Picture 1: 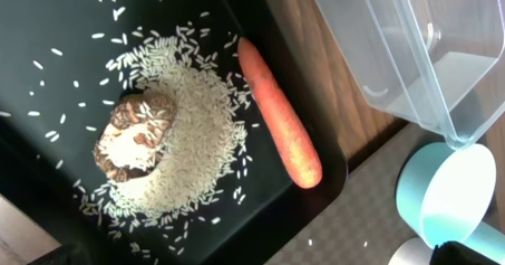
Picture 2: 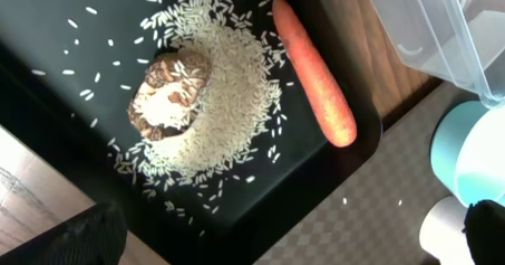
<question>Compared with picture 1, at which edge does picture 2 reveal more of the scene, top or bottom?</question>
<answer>Bottom.</answer>
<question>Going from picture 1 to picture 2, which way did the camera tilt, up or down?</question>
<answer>Down.</answer>
